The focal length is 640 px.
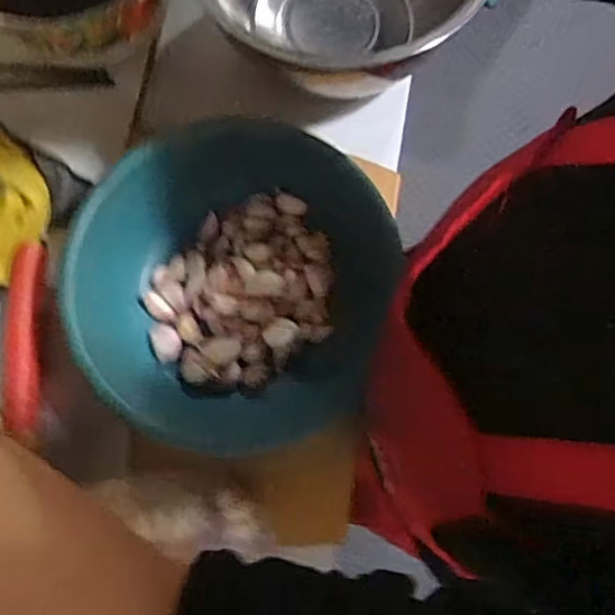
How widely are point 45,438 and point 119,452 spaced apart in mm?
66

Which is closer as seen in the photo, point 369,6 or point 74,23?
point 74,23

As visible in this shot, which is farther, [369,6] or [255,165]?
[369,6]

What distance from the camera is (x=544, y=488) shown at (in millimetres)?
257

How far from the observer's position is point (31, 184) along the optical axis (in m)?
0.60

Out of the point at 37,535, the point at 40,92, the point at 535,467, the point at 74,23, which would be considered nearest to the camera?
the point at 37,535

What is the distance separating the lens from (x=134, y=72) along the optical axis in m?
0.65

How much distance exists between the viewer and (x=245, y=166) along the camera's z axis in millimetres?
591

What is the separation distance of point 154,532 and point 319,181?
34.1 centimetres

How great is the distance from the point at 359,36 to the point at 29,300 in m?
0.44

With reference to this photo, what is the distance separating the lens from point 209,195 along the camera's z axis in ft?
1.96

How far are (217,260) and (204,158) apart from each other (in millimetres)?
95

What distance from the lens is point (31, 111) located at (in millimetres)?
675

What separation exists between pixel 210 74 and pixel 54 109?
187 mm

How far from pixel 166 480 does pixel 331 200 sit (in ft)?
0.97

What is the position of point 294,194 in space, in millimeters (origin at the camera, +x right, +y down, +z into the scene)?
(-12, -107, 603)

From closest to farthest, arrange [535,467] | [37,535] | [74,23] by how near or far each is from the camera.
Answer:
[37,535] < [535,467] < [74,23]

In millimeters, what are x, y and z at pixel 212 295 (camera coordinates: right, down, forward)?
(-86, -11, 577)

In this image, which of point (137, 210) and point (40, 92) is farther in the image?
point (40, 92)

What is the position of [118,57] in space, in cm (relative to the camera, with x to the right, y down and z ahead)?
(-19.1, -25.2, 64.3)

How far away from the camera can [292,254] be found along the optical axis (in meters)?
0.59

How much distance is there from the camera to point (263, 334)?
1.919 ft

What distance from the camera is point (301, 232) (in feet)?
1.97
